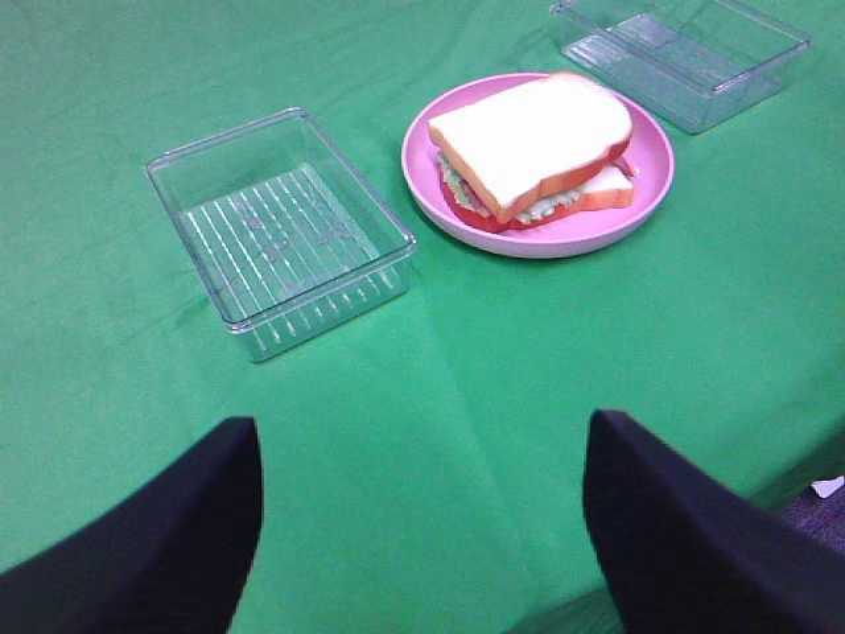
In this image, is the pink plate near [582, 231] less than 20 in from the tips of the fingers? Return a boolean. True
